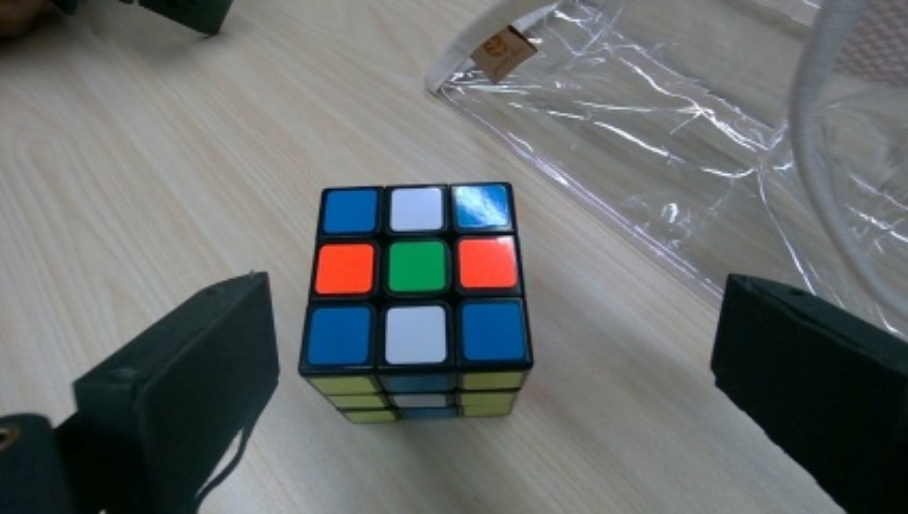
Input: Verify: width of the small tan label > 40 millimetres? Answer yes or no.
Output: No.
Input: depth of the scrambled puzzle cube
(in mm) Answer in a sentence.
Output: It's 120 millimetres away.
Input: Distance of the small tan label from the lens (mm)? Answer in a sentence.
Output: The small tan label sits about 211 millimetres away.
